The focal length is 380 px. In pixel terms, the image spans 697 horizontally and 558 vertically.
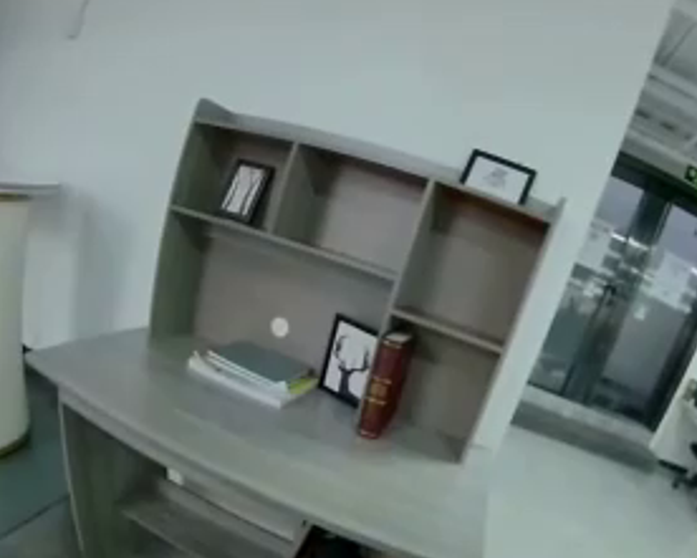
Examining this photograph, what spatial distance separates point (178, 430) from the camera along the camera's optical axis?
0.683 meters

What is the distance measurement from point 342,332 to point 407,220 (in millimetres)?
320

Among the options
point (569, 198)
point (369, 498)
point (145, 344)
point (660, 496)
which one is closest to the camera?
point (369, 498)

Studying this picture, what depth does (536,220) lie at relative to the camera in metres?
0.760

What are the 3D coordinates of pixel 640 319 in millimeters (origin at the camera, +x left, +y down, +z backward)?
(-2763, 235, -2986)

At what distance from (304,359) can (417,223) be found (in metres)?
0.493

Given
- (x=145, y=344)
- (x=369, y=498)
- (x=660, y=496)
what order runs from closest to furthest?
(x=369, y=498), (x=145, y=344), (x=660, y=496)

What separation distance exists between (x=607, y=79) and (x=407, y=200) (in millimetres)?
568

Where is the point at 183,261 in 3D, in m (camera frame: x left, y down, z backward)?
(0.460, -0.062, -1.119)

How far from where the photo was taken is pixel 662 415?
9.074 ft

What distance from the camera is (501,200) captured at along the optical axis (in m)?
0.747

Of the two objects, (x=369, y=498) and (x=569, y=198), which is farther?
(x=569, y=198)

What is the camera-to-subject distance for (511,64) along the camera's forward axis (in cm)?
86.3

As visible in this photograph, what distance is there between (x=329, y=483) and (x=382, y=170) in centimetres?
68.6

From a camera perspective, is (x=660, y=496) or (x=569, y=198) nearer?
(x=569, y=198)

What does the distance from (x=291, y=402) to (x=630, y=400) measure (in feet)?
12.018

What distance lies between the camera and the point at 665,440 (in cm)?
266.4

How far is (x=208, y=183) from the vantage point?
1.111 m

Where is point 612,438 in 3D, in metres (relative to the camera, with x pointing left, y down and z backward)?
(-2.529, 1.454, -2.858)

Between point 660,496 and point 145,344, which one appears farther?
point 660,496

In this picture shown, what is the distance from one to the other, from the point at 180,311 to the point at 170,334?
7.1cm

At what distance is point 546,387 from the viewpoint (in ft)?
10.827

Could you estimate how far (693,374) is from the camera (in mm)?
2634
